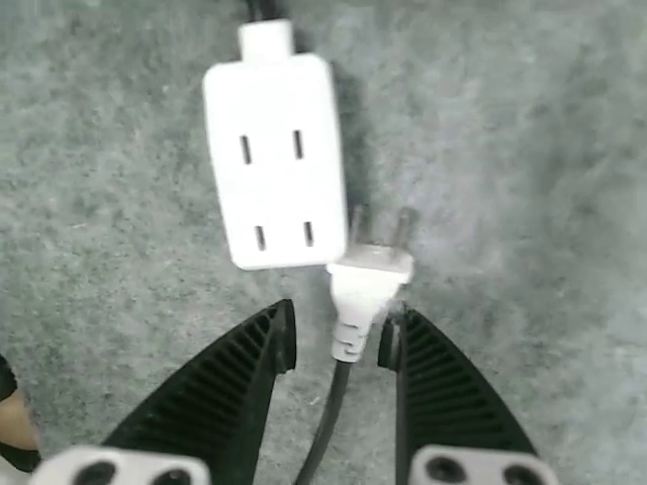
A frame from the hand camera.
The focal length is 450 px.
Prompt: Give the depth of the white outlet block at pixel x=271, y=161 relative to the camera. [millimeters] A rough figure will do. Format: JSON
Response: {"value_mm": 105}

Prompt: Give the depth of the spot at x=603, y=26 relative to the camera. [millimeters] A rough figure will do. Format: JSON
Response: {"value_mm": 108}

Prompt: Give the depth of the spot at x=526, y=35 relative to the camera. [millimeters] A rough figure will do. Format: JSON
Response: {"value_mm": 109}

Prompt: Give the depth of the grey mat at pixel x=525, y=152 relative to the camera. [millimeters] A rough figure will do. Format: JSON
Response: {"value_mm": 123}

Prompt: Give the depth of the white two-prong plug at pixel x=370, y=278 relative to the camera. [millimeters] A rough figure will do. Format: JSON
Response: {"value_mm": 130}

